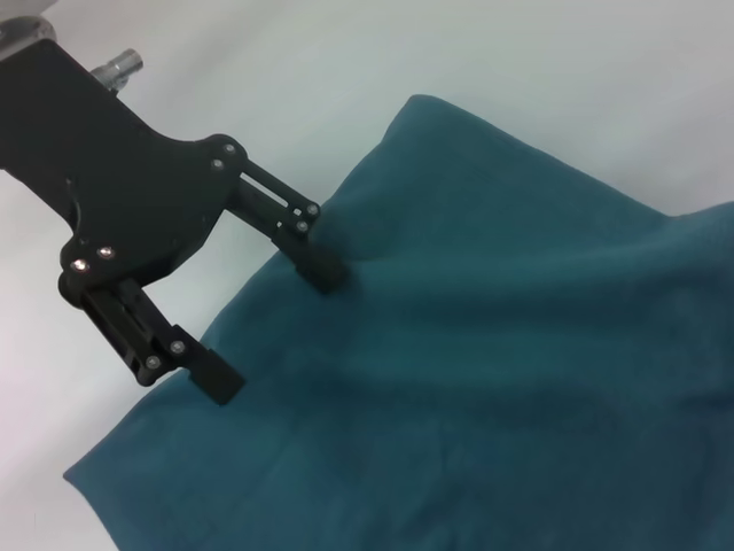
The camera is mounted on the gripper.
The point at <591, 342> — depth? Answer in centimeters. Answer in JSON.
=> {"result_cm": 29.5}
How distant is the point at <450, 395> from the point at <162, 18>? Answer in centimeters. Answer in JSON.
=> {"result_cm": 46.5}
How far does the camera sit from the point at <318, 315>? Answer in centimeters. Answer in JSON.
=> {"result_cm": 33.8}
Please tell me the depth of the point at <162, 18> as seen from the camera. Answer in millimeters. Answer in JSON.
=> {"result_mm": 608}
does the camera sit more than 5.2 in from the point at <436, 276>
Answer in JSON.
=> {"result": true}
